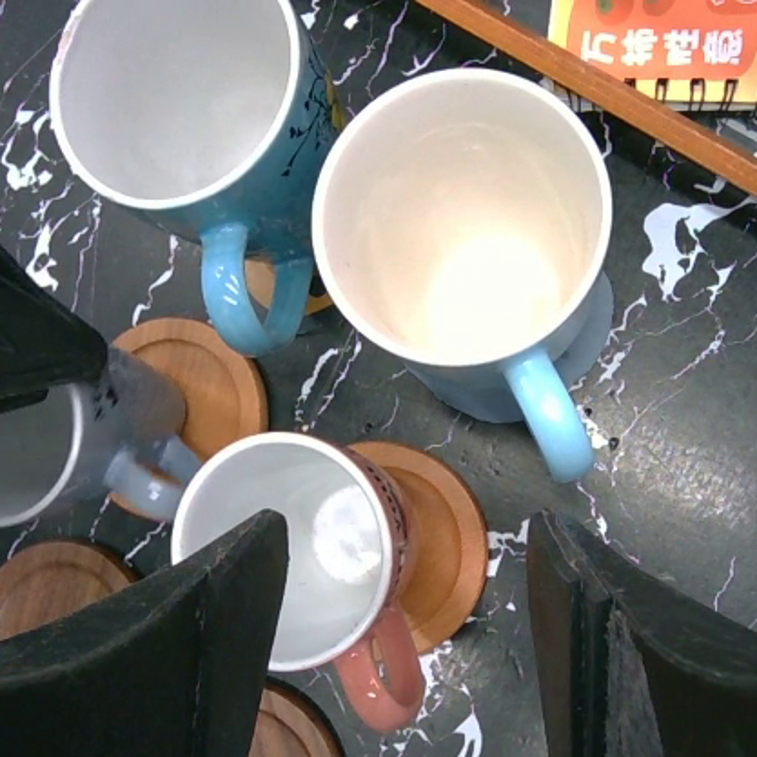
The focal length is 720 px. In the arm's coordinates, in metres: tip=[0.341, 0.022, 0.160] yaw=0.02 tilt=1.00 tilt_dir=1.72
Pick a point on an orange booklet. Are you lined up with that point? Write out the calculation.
Orange booklet: at (687, 53)
Where the gripper would land, going straight down: (483, 522)
Error right in the image ≈ 0.083 m
Error up in the image ≈ 0.179 m
Image right, in the arm's axes = (cos(yaw), sin(yaw)) = (cos(0.02), sin(0.02)) = (1.000, 0.020)
Image up, in the arm's axes = (-sin(yaw), cos(yaw)) = (-0.020, 1.000)
Move = error right × image right + error up × image up = 0.083 × (1.000, 0.020) + 0.179 × (-0.020, 1.000) = (0.079, 0.181) m
Target = tip + move = (0.341, 0.022) + (0.079, 0.181) = (0.420, 0.203) m
Distance to move = √(0.079² + 0.181²) = 0.197 m
Lined up (within 0.02 m)? 0.197 ≥ 0.02, so no
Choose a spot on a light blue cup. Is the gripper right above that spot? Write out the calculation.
Light blue cup: at (465, 195)
Where the gripper would land, going straight down: (483, 522)
Error right in the image ≈ 0.006 m, after correcting for the viewing angle (in raw pixels, the point is left of the landing spot)
Error up in the image ≈ 0.096 m
Image right, in the arm's axes = (cos(yaw), sin(yaw)) = (cos(0.02), sin(0.02)) = (1.000, 0.020)
Image up, in the arm's axes = (-sin(yaw), cos(yaw)) = (-0.020, 1.000)
Move = error right × image right + error up × image up = 0.006 × (1.000, 0.020) + 0.096 × (-0.020, 1.000) = (0.004, 0.096) m
Target = tip + move = (0.341, 0.022) + (0.004, 0.096) = (0.345, 0.118) m
Distance to move = √(0.004² + 0.096²) = 0.096 m
Lined up (within 0.02 m)? 0.096 ≥ 0.02, so no
